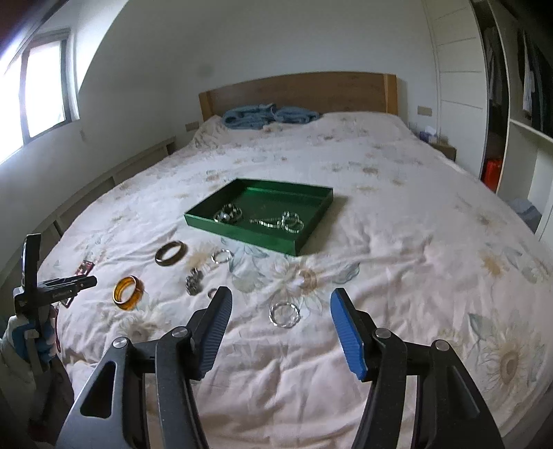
* **pixel (x=298, y=86) distance from viewpoint:** 153.2 cm
* **pixel (x=403, y=111) camera distance:** 152.2 cm
* **pixel (x=248, y=284) distance from viewpoint:** 32.6 cm
* **Distance (pixel (x=204, y=131), pixel (x=248, y=284)):** 165.5 cm
